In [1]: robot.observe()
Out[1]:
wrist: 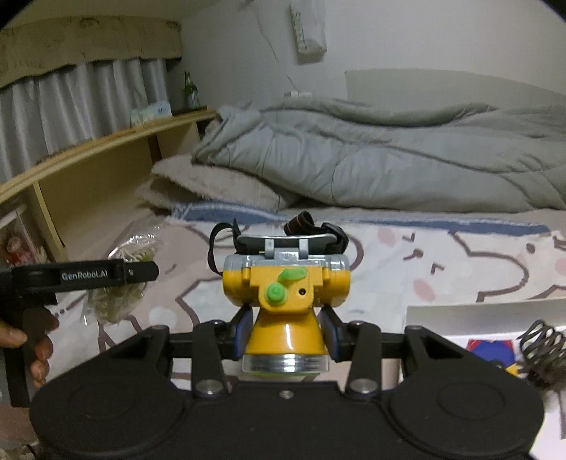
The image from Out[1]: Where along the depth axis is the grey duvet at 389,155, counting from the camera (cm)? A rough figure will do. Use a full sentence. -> The distance from the camera to the grey duvet at 389,155 is 64 centimeters.
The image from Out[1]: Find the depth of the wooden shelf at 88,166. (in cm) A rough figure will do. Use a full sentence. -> In camera coordinates, the wooden shelf at 88,166 has a depth of 74 centimeters.
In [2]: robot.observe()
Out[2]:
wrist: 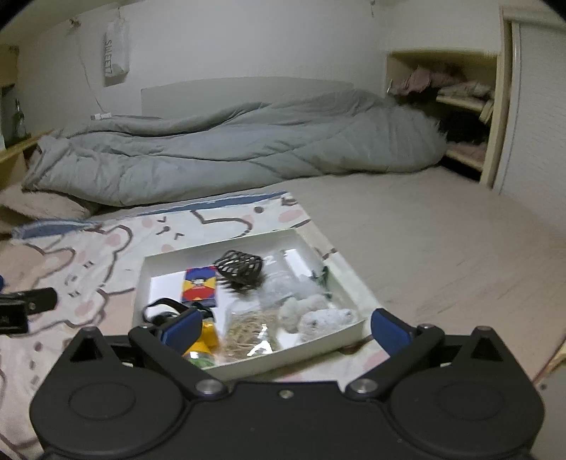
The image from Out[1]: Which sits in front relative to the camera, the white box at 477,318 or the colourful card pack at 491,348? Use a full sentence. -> In the comparison between the white box at 477,318 and the colourful card pack at 491,348, the closer to the camera is the colourful card pack.
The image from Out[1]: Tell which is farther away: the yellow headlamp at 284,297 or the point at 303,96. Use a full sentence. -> Between the yellow headlamp at 284,297 and the point at 303,96, the more distant from the lens is the point at 303,96.
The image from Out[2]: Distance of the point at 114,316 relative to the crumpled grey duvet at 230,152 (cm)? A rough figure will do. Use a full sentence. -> The straight-line distance between the crumpled grey duvet at 230,152 and the point at 114,316 is 66 centimeters.
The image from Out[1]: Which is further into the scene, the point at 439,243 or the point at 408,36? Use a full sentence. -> For the point at 439,243 versus the point at 408,36, the deeper object is the point at 408,36.
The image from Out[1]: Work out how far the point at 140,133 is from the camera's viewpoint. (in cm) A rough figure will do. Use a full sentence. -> The camera is separated from the point at 140,133 by 72 centimeters.
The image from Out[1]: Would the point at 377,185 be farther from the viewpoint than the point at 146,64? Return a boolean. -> false
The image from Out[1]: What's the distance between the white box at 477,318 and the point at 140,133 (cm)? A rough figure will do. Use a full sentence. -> The distance from the white box at 477,318 to the point at 140,133 is 97 centimeters.
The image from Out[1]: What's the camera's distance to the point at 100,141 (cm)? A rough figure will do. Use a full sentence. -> From where the picture was taken, the point at 100,141 is about 58 centimeters away.
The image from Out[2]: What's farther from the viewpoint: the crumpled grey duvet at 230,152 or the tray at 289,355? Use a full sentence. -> Comparing how far the crumpled grey duvet at 230,152 and the tray at 289,355 are from the camera, the farther is the crumpled grey duvet.
